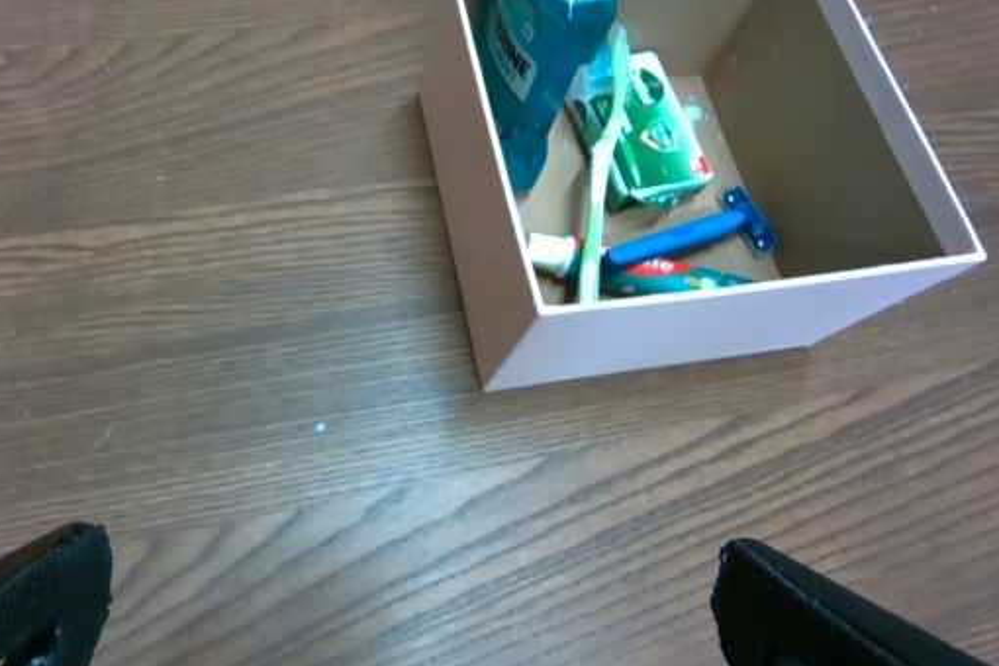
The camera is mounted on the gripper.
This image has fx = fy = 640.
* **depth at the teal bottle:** 24.2 centimetres
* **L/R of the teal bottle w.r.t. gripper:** Right
